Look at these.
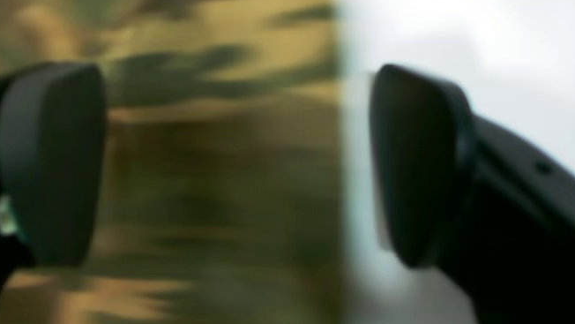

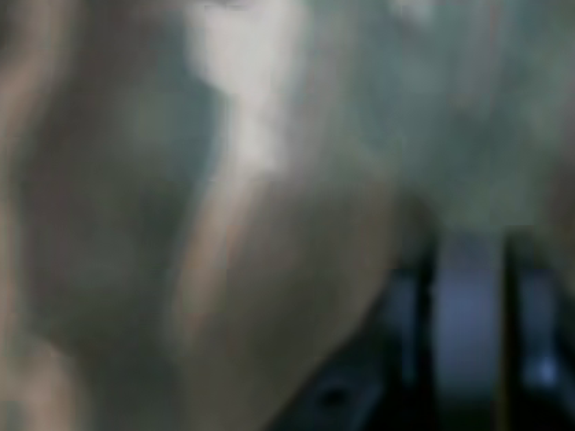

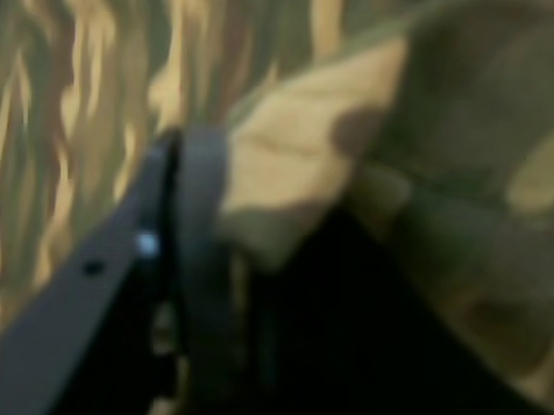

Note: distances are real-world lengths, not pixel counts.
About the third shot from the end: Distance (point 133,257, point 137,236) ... 7 mm
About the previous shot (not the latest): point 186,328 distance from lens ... 163 mm
